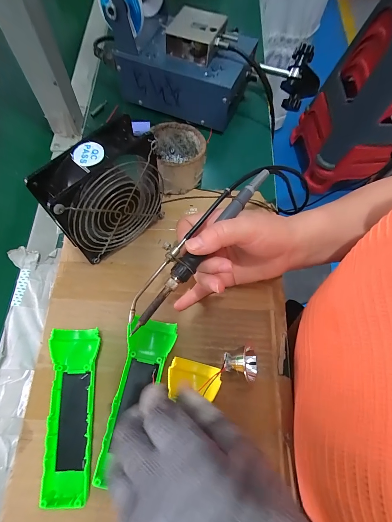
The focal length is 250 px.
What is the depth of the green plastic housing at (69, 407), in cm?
26.0
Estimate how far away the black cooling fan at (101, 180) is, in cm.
28.2
